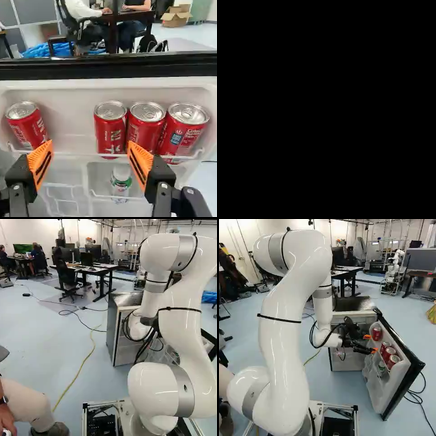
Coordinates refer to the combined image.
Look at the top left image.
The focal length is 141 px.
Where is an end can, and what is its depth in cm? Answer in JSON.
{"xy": [182, 130], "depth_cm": 20.7}
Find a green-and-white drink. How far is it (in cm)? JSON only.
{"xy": [121, 183], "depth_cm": 33.4}
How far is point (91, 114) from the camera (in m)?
0.28
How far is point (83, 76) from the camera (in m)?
0.23
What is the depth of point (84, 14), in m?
1.80
